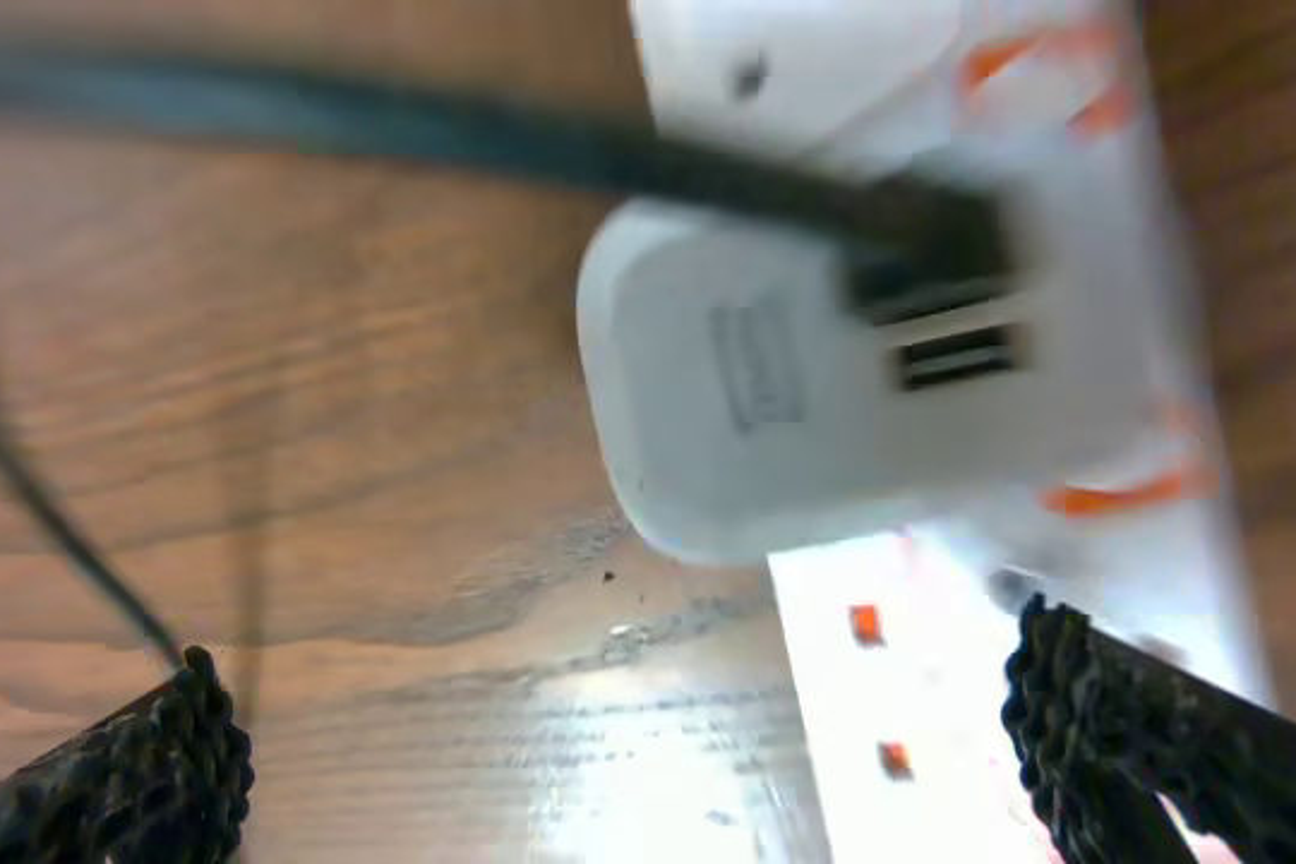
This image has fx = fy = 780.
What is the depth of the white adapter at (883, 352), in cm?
8.9
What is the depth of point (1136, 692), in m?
0.073
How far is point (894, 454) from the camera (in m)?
0.089
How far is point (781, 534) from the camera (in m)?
0.096
